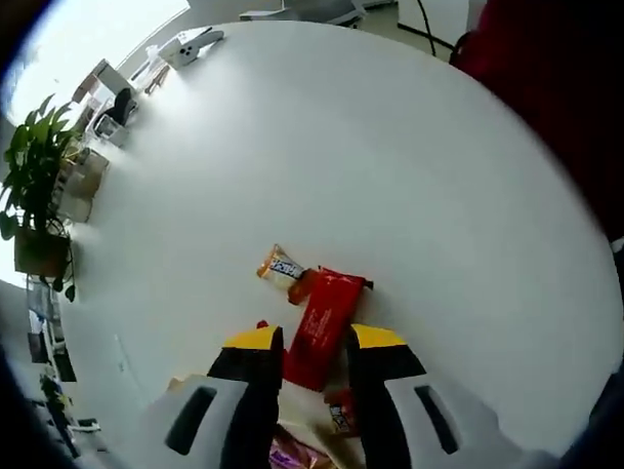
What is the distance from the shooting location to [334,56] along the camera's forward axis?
0.672 feet

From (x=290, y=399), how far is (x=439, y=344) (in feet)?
0.368

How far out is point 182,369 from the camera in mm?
149

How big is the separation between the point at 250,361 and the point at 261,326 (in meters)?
0.069

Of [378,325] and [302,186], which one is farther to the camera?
[302,186]

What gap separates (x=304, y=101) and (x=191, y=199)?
153 millimetres

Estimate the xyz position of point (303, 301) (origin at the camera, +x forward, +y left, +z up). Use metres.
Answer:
(0.137, 0.005, -0.044)

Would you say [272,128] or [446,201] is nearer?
[446,201]

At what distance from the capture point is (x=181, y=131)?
23.7 centimetres

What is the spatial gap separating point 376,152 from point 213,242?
154 millimetres

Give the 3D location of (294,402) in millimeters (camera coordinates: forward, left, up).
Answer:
(123, 14, -123)

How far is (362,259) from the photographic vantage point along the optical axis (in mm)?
140

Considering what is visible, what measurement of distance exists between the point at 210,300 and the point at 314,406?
117 millimetres

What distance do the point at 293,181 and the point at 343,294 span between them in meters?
0.095

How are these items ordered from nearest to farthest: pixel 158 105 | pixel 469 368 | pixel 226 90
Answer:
pixel 469 368 → pixel 226 90 → pixel 158 105

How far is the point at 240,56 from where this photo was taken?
0.879ft

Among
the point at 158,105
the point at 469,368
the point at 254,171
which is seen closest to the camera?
the point at 469,368

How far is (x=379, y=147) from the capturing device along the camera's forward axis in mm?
157

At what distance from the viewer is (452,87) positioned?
155mm

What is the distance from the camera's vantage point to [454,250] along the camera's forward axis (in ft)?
0.409

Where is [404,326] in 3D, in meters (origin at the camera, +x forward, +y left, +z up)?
(0.121, -0.059, -0.060)

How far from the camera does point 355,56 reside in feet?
0.646
